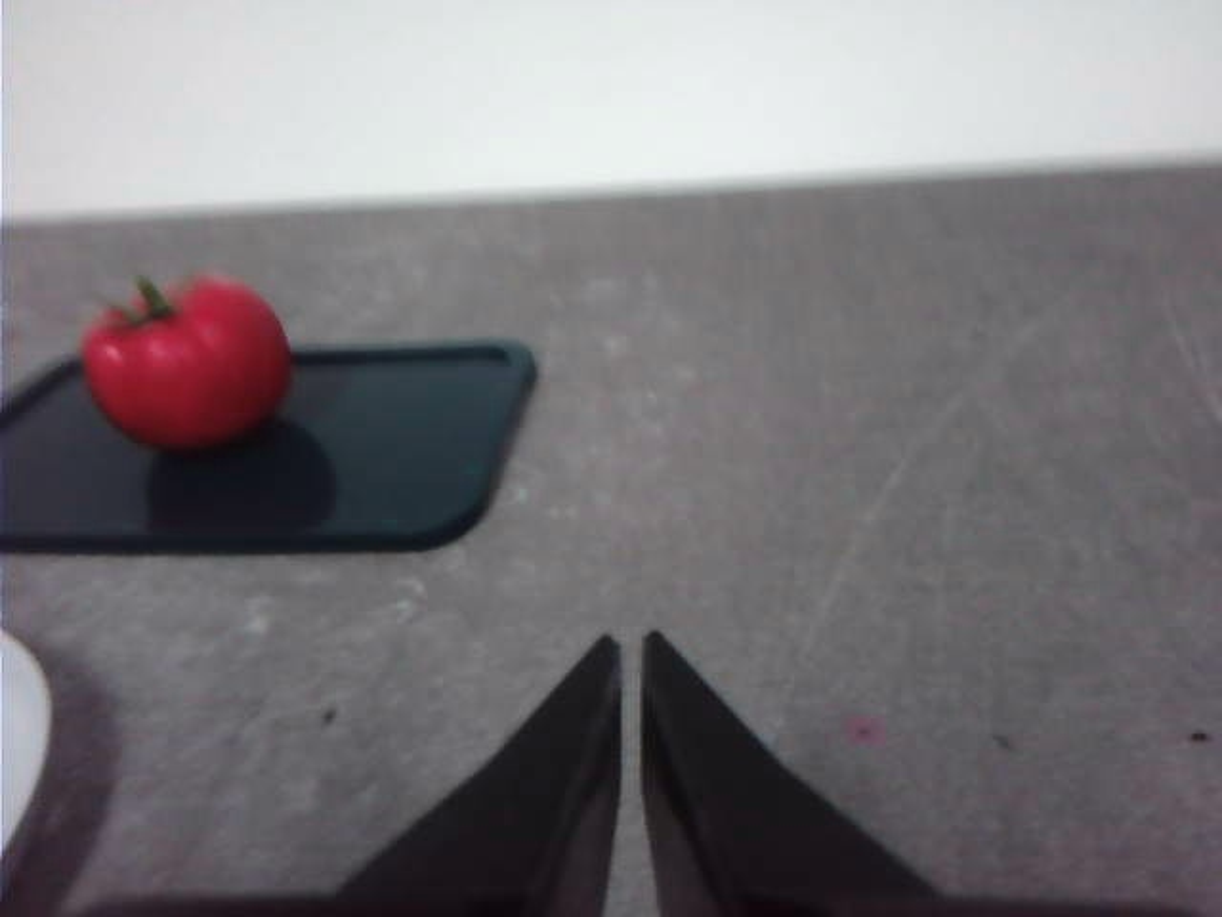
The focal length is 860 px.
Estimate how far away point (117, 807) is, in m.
0.24
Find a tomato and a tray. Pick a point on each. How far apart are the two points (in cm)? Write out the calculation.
Tomato: pixel (186, 362), depth ~ 35.0 cm
Tray: pixel (382, 459), depth ~ 37.4 cm
Difference in the image plane ~ 8.3 cm
Depth difference = 37.4 - 35.0 = 2.4 cm
Straight-line distance = sqrt(difference in the image plane**2 + depth difference**2) = sqrt(8.3**2 + 2.4**2) = 8.6 cm
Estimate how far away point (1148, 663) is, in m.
0.26
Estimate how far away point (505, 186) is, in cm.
69.1
